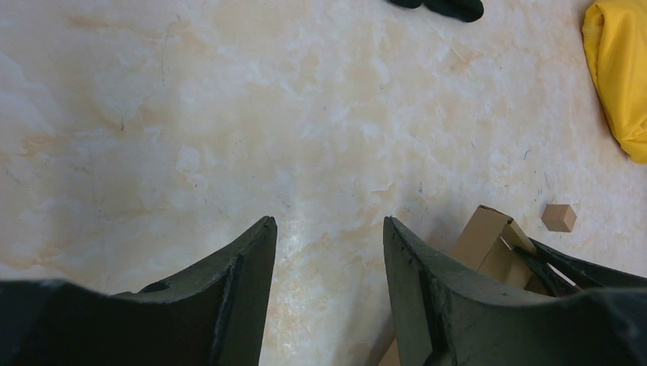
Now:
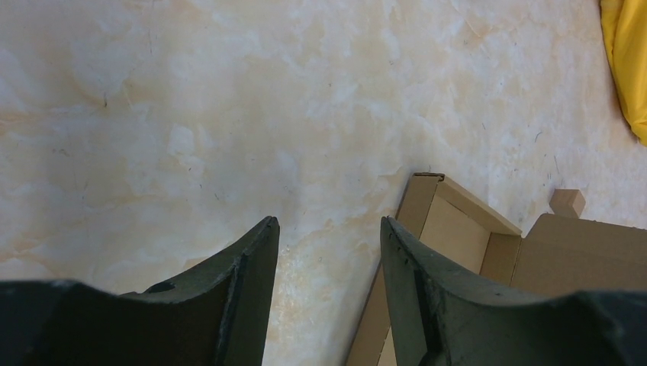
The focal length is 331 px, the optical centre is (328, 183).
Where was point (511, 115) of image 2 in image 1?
[499, 134]
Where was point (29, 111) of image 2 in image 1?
[57, 134]
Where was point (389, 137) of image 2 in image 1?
[381, 155]
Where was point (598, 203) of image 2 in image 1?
[591, 218]
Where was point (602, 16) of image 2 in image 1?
[584, 41]
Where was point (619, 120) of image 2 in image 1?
[608, 138]
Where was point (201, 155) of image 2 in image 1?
[206, 172]
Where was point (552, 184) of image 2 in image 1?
[544, 199]
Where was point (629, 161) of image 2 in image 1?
[621, 177]
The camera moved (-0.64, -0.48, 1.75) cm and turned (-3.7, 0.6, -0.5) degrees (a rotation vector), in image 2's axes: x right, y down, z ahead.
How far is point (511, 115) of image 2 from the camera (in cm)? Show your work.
Match in image 1: (499, 134)
Lens distortion: small
Corrected for the turn = (499, 134) rotated by (3.7, -0.6, 0.5) degrees = (497, 114)
Disparity in x = 497 − 511 = -14 px
Pixels from centre = 497 − 328 = 169 px
Depth = (focal length × move right − pixels from centre × move ahead) ÷ disparity = (331 × (-0.64) − 169 × 1.75) ÷ (-14) = (-211.84 − 295.75) ÷ (-14) = -507.59 ÷ (-14) = 36.3 cm
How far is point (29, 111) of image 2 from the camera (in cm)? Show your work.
Match in image 1: (57, 134)
Lens distortion: small
Corrected for the turn = (57, 134) rotated by (3.7, -0.6, 0.5) degrees = (48, 109)
Disparity in x = 48 − 29 = 19 px
Pixels from centre = 48 − 328 = -280 px
Depth = (focal length × move right − pixels from centre × move ahead) ÷ disparity = (331 × (-0.64) − (-280) × 1.75) ÷ 19 = (-211.84 − (-490)) ÷ 19 = 278.16 ÷ 19 = 14.6 cm
